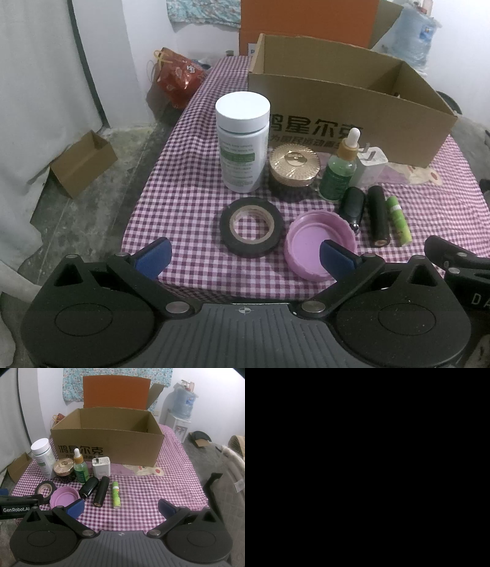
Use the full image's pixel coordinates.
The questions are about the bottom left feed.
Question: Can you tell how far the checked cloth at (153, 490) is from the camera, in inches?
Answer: 10.4 in.

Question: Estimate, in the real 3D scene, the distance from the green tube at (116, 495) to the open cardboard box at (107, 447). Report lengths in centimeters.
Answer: 12.1 cm.

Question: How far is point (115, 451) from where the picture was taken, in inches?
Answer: 11.4 in.

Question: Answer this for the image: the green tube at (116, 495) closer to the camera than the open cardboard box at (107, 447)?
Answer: Yes.

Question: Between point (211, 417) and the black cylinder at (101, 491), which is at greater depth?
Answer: Point (211, 417).

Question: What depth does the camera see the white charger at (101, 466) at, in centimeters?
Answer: 25.2 cm.

